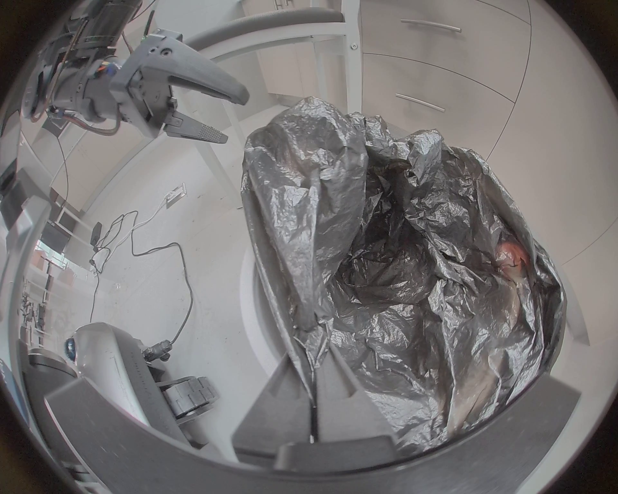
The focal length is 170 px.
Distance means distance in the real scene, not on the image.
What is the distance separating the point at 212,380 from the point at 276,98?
4.833 ft

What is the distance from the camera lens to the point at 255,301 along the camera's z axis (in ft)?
0.367

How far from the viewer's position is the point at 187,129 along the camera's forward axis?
13.5 centimetres

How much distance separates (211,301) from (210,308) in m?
0.017

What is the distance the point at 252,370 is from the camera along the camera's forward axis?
0.290m

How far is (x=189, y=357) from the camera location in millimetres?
311

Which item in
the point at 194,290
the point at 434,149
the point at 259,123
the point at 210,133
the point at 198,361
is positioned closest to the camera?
the point at 434,149

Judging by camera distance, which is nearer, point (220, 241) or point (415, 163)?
point (415, 163)

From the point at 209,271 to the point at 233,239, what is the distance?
0.113 metres

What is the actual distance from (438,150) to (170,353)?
650mm

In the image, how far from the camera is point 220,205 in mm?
528

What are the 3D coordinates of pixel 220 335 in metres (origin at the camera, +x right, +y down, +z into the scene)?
(-0.204, 0.207, 0.330)

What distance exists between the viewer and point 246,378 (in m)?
0.283

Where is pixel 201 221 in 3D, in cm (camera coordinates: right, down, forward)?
(-37.2, -8.8, 51.1)

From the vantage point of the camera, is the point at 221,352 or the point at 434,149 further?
the point at 221,352

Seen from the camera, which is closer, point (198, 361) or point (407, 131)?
point (198, 361)

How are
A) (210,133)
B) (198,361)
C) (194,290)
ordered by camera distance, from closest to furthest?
(210,133) < (198,361) < (194,290)

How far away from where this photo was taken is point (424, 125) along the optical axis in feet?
1.190

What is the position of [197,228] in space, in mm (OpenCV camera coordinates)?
(-377, -60, 497)

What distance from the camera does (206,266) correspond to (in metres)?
0.422

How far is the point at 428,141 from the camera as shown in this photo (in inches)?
4.37

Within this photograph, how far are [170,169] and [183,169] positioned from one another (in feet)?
0.549

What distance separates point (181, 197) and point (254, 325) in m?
0.774
